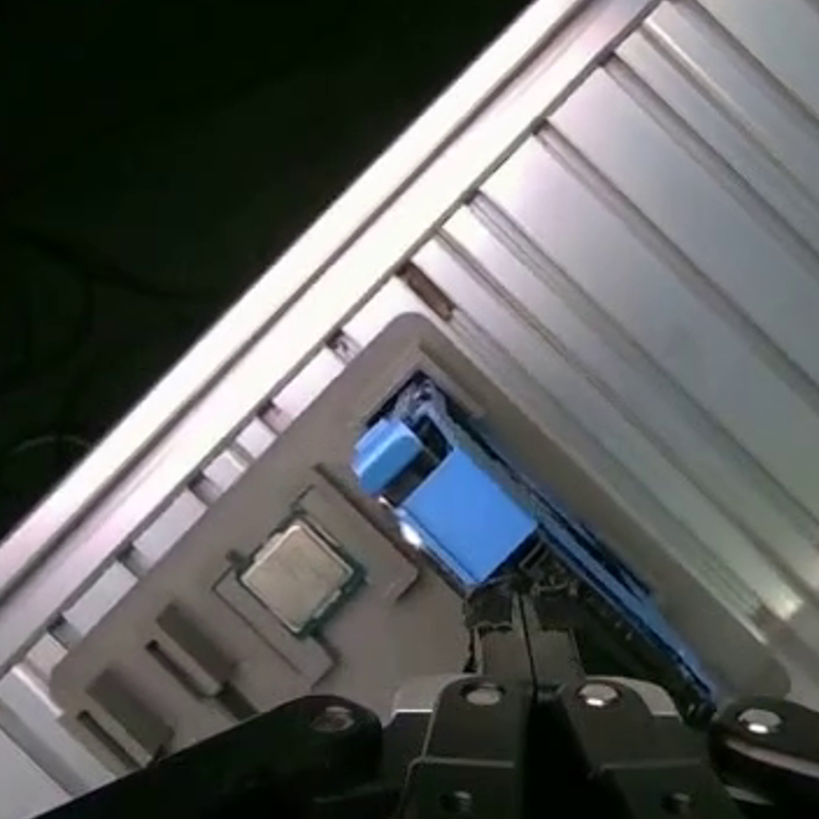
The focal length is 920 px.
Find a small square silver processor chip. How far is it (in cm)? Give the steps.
Position in the image: (298, 573)
Endpoints: (266, 605), (329, 543)
Span in pixels = √((329 − 266)² + (605 − 543)²) = 88 px
True span ≈ 3.4 cm
Distance from the camera = focal length × true span / span in pixels = 920 × 3.4 / 88 = 35.5 cm
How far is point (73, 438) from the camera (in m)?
1.192
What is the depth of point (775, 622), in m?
0.372
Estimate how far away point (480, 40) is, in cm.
123.8
